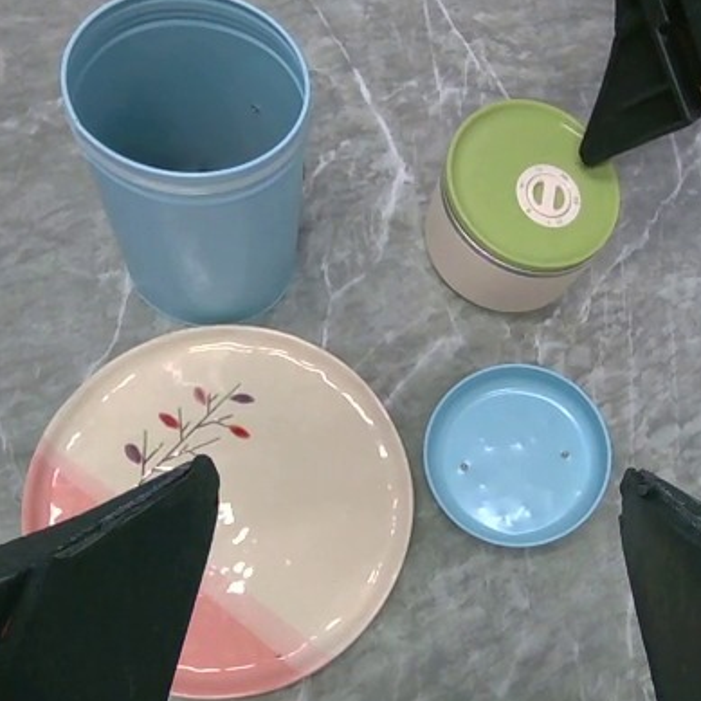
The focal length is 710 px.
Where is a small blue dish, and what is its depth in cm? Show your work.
Location: (516, 453)
Edge pixels: (424, 455), (611, 455)
Size in the image = 611 - 424 = 187 px
Real size ~ 11.4 cm
Depth = focal length * real size / size in the image = 710 * 11.4 / 187 = 43.3 cm
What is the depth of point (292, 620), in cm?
38.7
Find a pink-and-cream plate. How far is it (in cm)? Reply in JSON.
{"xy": [231, 501], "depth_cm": 40.0}
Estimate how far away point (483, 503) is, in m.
0.435
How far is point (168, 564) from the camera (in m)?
0.124
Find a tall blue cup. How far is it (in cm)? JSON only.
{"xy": [191, 150], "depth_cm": 42.2}
